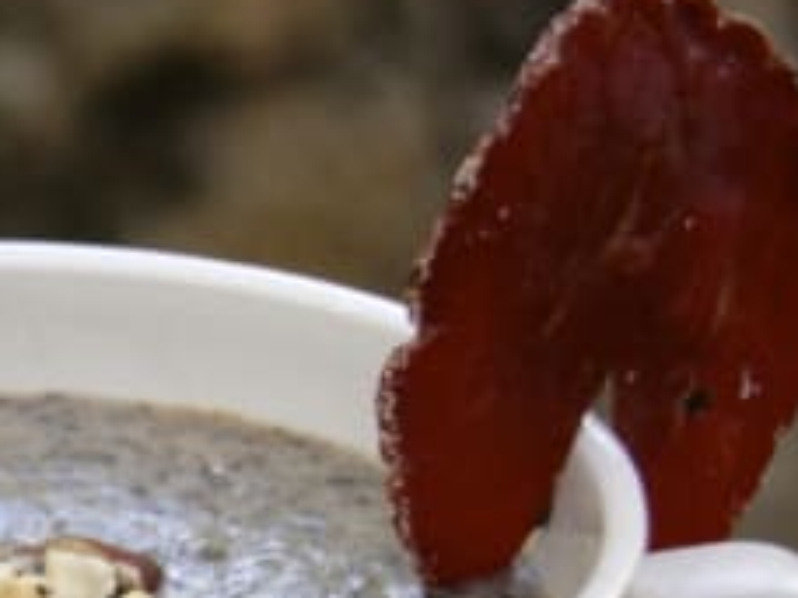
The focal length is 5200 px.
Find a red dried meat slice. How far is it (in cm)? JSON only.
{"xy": [617, 285], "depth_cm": 38.4}
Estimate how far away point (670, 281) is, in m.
0.385
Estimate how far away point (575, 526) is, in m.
0.383
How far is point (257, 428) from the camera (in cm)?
42.1
